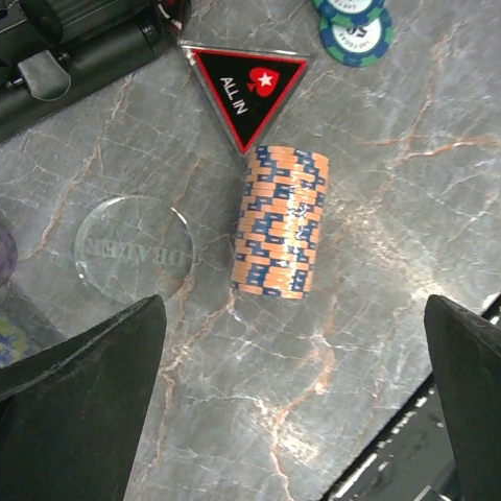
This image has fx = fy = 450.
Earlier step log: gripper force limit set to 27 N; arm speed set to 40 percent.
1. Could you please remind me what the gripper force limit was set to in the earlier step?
27 N
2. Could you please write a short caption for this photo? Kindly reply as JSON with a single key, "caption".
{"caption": "Poker accessories laid out on a grey marble-patterned surface, seen between two dark gripper fingers"}
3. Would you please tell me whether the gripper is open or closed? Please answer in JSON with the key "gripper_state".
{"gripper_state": "open"}
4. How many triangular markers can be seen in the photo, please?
One triangular marker
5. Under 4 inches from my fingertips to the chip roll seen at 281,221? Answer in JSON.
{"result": true}
